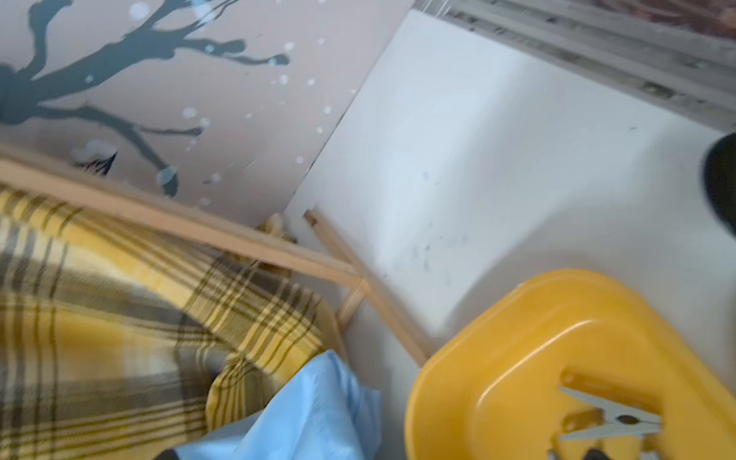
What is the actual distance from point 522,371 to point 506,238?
0.322 feet

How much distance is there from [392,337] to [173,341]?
7.90 inches

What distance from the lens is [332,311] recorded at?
0.404 meters

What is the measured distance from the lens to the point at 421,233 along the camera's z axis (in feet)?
1.280

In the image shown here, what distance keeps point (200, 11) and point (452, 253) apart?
38.8cm

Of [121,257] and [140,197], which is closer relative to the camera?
[140,197]

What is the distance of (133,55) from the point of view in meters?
0.471

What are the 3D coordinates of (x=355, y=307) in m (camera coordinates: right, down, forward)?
(-0.012, 0.074, 0.416)

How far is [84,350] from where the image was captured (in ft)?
1.169

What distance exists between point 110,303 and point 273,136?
30.7 centimetres

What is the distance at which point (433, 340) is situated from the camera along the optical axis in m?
0.345

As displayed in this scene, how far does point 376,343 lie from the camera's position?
0.387 m

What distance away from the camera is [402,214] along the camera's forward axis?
416 millimetres

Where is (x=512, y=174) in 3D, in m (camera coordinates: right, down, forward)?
(0.122, -0.043, 0.339)

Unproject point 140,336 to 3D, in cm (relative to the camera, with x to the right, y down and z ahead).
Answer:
(-21.8, 9.6, 39.3)

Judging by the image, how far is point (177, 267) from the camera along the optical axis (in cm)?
32.5

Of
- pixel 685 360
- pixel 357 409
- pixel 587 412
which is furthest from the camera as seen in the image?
pixel 357 409

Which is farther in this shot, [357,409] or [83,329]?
[83,329]

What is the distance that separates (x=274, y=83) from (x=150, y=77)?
0.478 feet

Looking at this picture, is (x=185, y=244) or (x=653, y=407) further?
(x=185, y=244)

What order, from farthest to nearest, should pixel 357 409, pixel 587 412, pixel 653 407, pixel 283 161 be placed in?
pixel 283 161 → pixel 357 409 → pixel 587 412 → pixel 653 407

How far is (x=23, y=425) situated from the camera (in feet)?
1.006

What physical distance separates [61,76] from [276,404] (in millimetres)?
411
